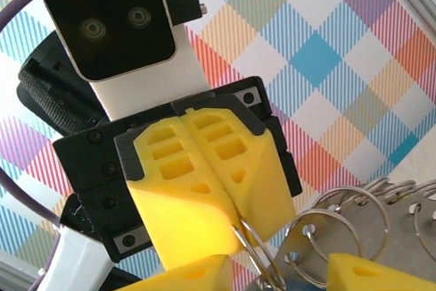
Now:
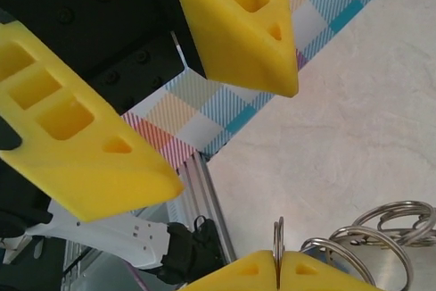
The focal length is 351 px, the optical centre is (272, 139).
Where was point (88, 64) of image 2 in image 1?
moved
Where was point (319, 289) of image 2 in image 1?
on the gripper
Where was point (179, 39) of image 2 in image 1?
moved
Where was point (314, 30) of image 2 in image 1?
[374, 164]
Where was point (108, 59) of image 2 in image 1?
moved
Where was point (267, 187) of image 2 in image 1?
out of view
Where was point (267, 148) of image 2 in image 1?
hidden
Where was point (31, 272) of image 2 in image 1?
out of view
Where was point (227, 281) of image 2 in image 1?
on the gripper
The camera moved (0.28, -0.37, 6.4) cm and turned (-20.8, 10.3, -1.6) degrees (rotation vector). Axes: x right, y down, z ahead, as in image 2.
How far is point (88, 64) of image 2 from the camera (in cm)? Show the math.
In image 1: it moved, so can't triangulate
Depth by eye ≈ 13.8 cm
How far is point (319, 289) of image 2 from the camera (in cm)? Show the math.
In image 1: it moves with the camera, so can't triangulate
Depth by eye ≈ 7.1 cm
